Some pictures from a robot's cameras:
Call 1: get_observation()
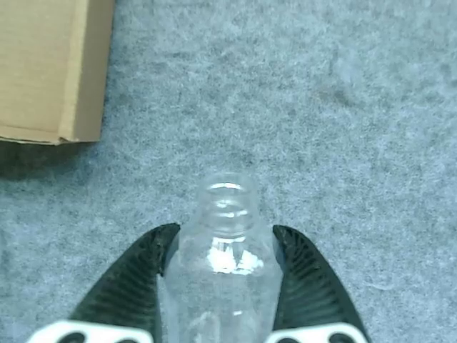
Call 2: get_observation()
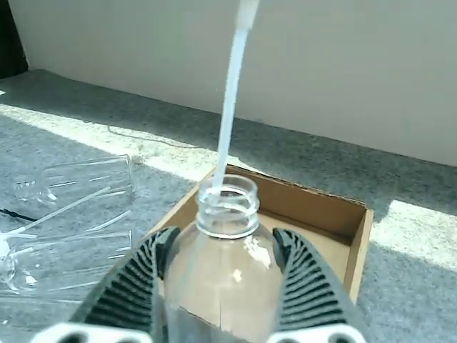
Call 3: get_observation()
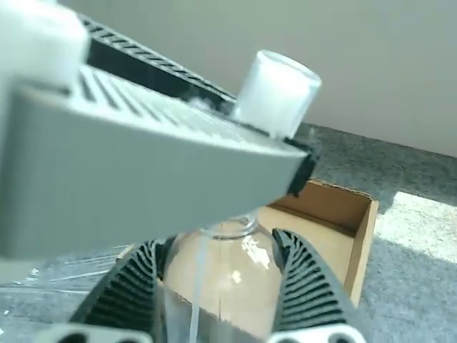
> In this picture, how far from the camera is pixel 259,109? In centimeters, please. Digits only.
8.3
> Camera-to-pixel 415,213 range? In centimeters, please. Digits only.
32.7
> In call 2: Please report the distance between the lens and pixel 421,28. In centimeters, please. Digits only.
35.8
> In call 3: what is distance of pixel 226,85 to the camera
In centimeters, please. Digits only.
50.4
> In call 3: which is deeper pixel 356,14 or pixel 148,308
pixel 356,14
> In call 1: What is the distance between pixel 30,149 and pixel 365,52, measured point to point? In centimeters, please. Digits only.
18.7
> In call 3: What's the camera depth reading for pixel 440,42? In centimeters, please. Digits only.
35.7
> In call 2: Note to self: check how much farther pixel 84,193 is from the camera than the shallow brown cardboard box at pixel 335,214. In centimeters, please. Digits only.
5.2
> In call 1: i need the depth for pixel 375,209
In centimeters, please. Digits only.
18.9
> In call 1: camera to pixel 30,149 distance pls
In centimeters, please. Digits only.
16.7
